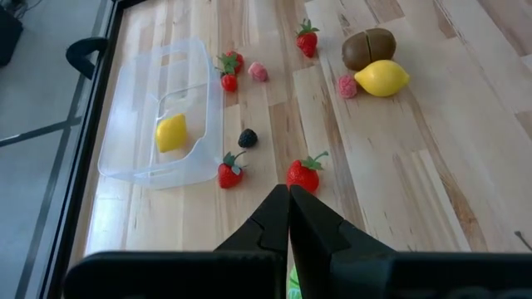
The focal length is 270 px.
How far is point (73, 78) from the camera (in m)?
2.139
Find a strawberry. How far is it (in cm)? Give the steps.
Location: (229, 170)
Opposite edges: (229, 186), (231, 154)
Span in pixels = √((231 - 229)² + (186 - 154)²) = 32 px
Real span ≈ 4.2 cm
Depth = focal length · real span / span in pixels = 270 · 4.2 / 32 = 35.4 cm
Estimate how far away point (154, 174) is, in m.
0.390
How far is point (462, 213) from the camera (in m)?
0.257
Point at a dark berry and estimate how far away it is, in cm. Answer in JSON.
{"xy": [248, 139], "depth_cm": 35.0}
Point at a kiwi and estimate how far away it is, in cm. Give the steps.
Location: (370, 46)
Opposite edges: (362, 32), (373, 61)
Span in pixels = √((373 - 362)² + (61 - 32)²) = 31 px
Real span ≈ 3.8 cm
Depth = focal length · real span / span in pixels = 270 · 3.8 / 31 = 33.1 cm
